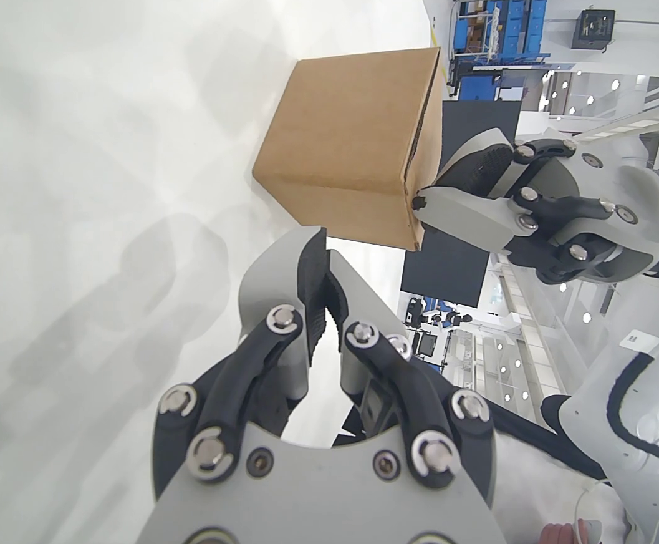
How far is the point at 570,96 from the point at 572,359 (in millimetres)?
5688

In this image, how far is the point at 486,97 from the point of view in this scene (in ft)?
20.402

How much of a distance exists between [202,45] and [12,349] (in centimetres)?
12.7

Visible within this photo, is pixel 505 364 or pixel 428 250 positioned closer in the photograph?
pixel 428 250

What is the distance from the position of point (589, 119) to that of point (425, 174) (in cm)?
888.6

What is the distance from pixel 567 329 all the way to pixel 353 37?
315.17 inches

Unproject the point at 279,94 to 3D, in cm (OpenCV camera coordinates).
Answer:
(-2.9, -10.2, 16.5)

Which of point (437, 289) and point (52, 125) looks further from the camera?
point (437, 289)

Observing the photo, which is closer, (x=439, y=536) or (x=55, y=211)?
(x=439, y=536)

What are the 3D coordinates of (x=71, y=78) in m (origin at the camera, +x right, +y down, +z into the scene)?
(-0.075, -0.056, 0.077)

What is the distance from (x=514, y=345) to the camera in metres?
6.297

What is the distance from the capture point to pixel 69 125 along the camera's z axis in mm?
80

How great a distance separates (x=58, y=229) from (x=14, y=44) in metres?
0.050

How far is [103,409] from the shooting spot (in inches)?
4.24

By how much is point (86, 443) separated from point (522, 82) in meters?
8.510

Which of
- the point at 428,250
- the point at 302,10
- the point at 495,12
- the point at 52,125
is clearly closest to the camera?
the point at 52,125

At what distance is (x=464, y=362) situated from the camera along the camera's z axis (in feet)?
20.801

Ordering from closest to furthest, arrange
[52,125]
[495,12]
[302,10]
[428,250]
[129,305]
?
[52,125] < [129,305] < [302,10] < [428,250] < [495,12]

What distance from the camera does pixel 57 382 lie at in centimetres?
9.1

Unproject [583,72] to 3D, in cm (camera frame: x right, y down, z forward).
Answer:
(549.3, -429.3, 588.1)

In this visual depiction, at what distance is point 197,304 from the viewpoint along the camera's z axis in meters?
0.141

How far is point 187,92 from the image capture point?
0.113m

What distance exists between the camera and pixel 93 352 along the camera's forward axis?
10.1 cm
